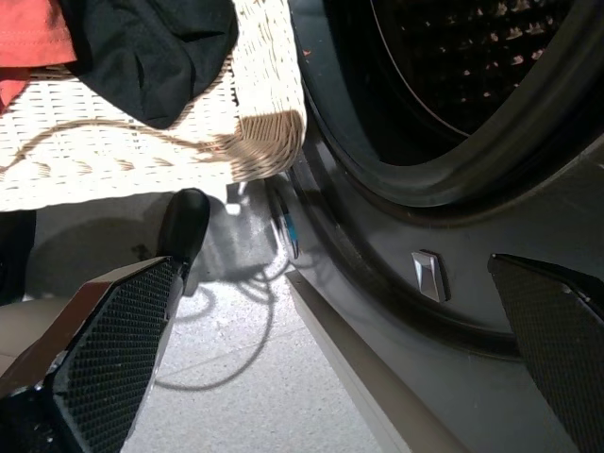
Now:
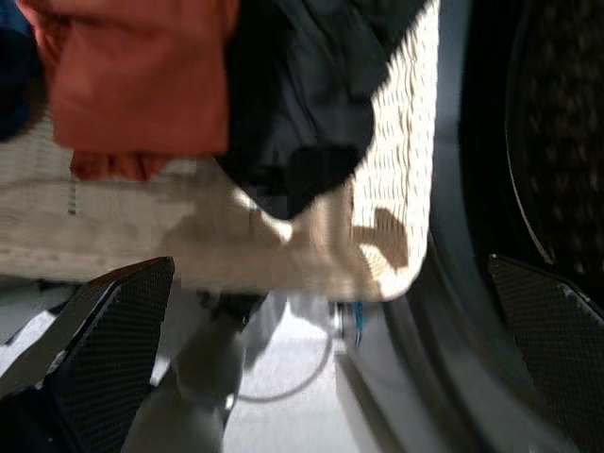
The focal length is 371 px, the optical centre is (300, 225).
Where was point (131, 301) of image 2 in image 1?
on the gripper
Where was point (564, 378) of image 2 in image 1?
on the gripper
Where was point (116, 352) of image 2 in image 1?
on the gripper
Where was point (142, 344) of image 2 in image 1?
on the gripper
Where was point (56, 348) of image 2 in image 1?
on the gripper
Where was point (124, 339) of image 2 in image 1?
on the gripper
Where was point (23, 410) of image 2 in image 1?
on the gripper
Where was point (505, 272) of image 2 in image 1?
on the gripper
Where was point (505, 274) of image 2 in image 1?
on the gripper
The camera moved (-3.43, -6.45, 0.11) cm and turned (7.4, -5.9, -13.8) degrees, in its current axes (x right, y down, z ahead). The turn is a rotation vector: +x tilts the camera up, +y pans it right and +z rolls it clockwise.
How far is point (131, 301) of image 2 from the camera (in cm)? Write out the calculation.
Match in image 1: it moves with the camera, so can't triangulate
Depth by eye ≈ 7.9 cm
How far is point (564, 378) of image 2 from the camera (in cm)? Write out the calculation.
Match in image 1: it moves with the camera, so can't triangulate
Depth by eye ≈ 7.5 cm
